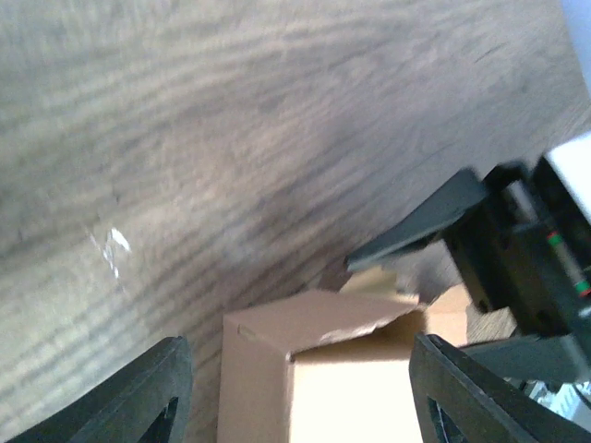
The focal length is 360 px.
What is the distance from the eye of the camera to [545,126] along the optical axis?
43.1cm

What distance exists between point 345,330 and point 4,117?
183mm

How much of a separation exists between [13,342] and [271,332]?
0.118 m

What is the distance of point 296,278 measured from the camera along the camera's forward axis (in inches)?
9.41

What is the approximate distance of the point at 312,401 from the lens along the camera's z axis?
0.123 m

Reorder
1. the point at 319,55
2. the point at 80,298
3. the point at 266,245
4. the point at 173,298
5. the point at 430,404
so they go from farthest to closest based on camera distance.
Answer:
the point at 319,55, the point at 266,245, the point at 173,298, the point at 80,298, the point at 430,404

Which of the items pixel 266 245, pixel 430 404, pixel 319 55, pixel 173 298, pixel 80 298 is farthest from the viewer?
pixel 319 55

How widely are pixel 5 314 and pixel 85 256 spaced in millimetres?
40

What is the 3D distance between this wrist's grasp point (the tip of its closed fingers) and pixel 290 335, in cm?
5.1

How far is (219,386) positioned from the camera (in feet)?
0.678

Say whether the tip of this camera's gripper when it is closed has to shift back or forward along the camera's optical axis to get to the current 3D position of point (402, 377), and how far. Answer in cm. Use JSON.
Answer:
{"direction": "forward", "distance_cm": 4.8}

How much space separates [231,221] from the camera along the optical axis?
22.0cm

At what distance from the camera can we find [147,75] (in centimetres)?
20.3

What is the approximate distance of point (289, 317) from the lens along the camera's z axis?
175mm

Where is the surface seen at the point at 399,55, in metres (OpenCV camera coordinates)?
(0.087, -0.146, 0.311)

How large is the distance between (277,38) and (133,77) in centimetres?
10.4

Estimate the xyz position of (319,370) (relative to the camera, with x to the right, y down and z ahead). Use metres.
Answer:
(0.007, 0.050, 0.124)

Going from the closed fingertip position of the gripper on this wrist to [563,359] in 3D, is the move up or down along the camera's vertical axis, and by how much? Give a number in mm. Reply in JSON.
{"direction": "down", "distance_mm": 22}

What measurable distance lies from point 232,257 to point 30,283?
3.93 inches

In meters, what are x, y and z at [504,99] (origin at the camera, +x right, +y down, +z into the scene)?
(0.224, -0.137, 0.391)

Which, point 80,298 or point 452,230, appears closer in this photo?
point 80,298

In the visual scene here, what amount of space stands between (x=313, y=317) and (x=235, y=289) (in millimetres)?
69

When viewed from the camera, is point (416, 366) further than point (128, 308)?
No

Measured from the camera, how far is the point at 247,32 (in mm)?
238

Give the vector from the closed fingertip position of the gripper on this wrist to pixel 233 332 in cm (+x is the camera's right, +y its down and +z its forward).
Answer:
(-3.5, 2.1, 9.3)

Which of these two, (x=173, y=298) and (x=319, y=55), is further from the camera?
(x=319, y=55)

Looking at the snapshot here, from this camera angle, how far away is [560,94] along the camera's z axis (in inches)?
18.13
